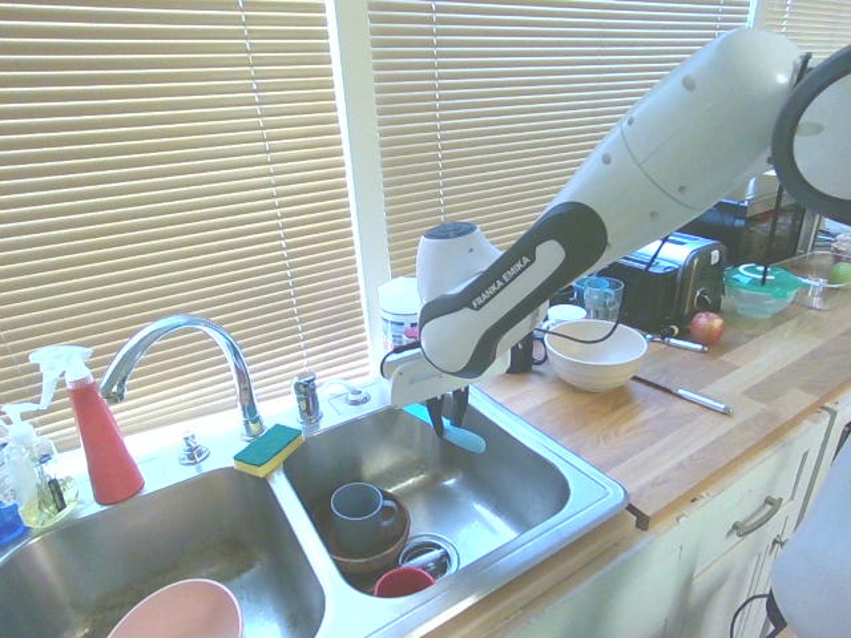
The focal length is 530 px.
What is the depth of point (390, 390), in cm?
75.0
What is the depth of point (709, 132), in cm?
39.4
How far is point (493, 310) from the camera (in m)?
0.53
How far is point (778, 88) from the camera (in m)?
0.37
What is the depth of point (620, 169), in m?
0.44
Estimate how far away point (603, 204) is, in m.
0.46
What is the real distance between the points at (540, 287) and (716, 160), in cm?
17.3
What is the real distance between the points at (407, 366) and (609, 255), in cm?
34.1
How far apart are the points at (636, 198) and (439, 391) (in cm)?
42.6
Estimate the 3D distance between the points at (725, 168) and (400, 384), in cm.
47.4
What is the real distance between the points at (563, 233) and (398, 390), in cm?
36.5
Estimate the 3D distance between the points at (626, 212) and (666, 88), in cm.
9.9
